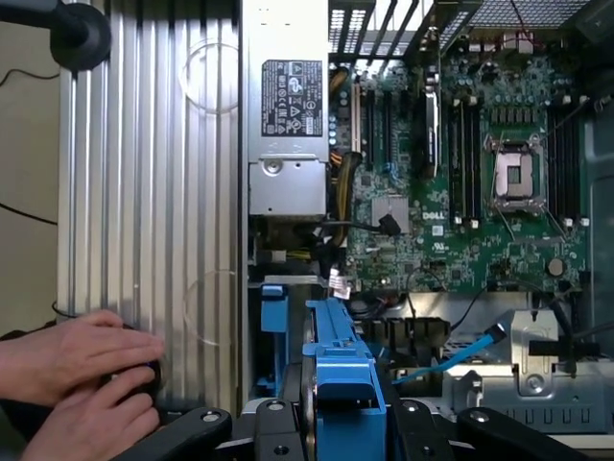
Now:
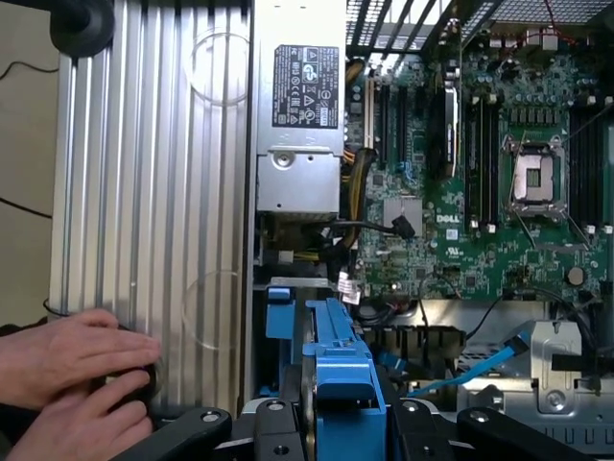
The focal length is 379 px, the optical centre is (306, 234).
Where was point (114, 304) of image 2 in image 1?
[119, 305]
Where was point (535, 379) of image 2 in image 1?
[516, 365]
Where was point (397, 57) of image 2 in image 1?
[382, 62]
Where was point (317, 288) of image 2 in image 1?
[308, 285]
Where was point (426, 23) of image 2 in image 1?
[408, 29]
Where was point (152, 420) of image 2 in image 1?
[158, 411]
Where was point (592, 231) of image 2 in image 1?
[570, 224]
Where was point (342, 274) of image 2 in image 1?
[332, 270]
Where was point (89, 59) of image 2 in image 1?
[88, 71]
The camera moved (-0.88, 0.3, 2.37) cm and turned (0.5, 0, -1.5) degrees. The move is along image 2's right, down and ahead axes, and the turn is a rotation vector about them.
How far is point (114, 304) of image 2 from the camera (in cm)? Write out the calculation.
Match in image 1: (119, 305)
Lens distortion: small
Without the rotation = (119, 305) rotated by (-0.5, 0, 1.5) degrees = (117, 303)
Shift in x = 117 - 114 = 3 px, too small to triangulate
Depth by eye: about 45.4 cm
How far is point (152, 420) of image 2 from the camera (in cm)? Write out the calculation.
Match in image 1: (158, 411)
Lens distortion: small
Without the rotation = (158, 411) rotated by (-0.5, 0, 1.5) degrees = (153, 411)
Shift in y = 411 - 420 = -9 px, too small to triangulate
Depth by eye: about 43.0 cm
